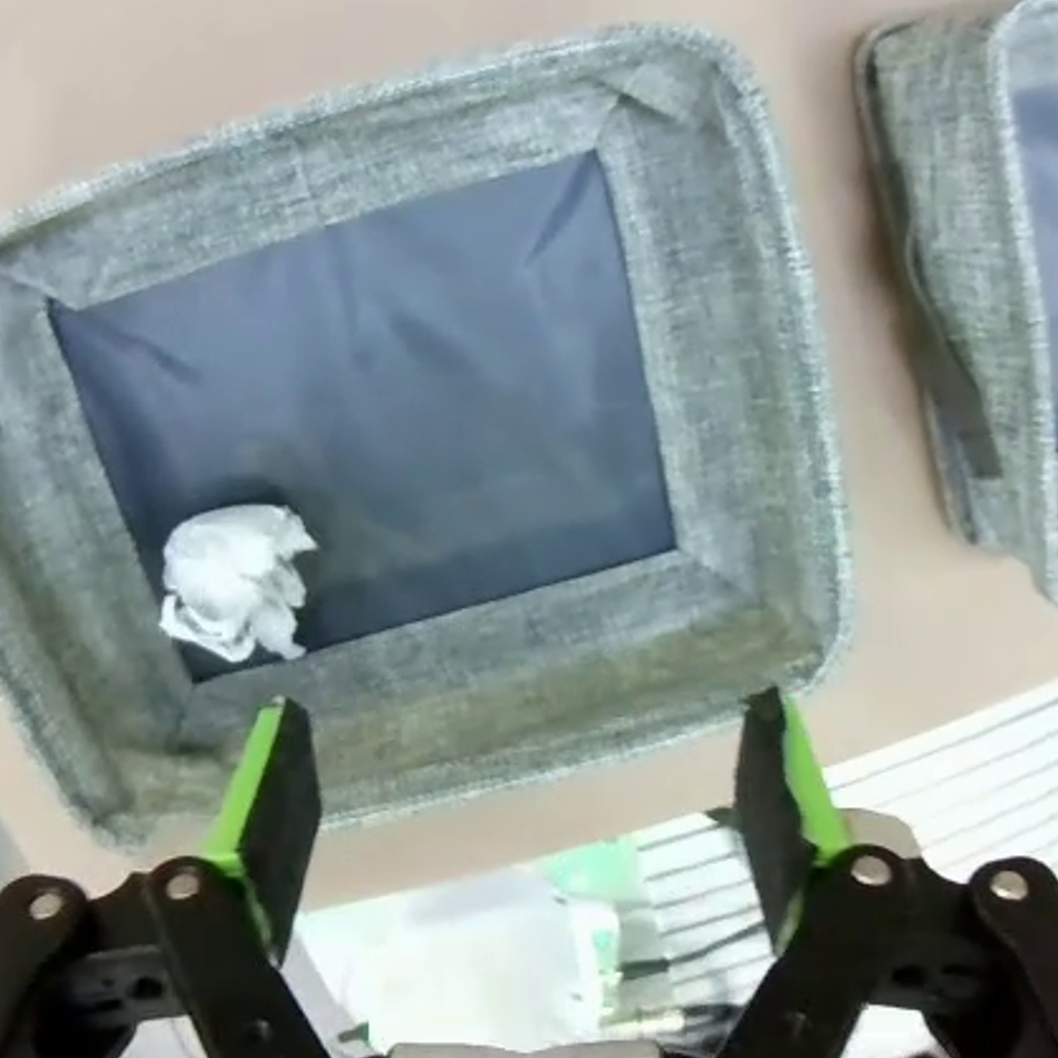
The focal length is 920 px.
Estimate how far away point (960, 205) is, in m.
0.253
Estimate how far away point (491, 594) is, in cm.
35.7
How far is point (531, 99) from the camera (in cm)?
28.5
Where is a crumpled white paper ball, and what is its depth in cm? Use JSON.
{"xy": [233, 584], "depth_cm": 31.8}
